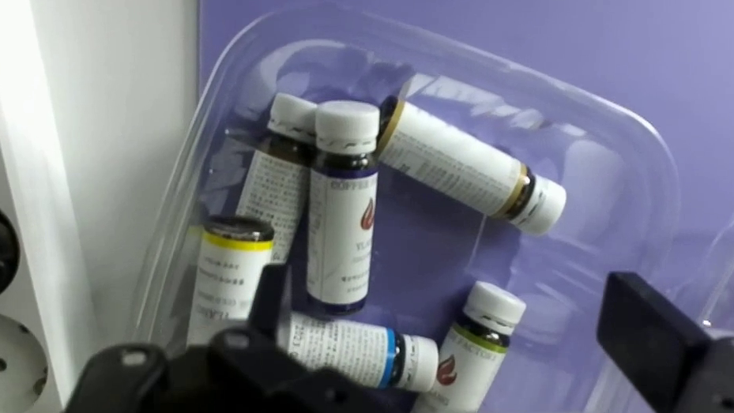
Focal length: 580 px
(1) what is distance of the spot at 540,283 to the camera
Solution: about 25.3cm
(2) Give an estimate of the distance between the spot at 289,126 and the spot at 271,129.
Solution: about 0.8cm
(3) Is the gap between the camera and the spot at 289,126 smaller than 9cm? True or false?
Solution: false
